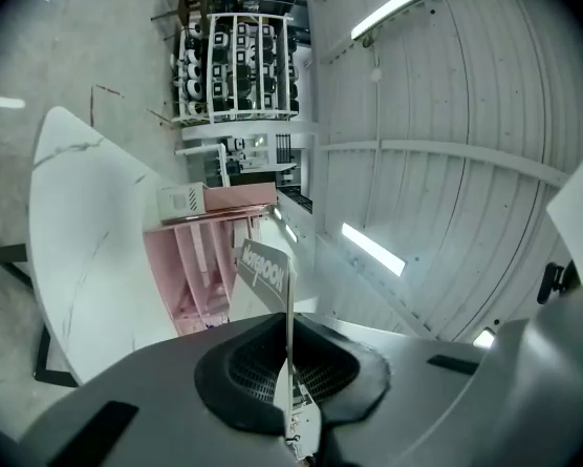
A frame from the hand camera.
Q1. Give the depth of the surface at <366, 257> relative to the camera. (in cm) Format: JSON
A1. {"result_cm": 266.9}

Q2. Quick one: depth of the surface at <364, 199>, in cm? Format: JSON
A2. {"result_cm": 254.6}

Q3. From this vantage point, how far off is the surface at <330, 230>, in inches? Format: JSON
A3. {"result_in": 148.3}

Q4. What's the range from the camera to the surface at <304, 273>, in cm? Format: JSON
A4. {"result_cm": 451.0}

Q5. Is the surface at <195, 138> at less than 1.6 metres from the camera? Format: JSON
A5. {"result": false}

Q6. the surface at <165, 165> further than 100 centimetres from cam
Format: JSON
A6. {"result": true}

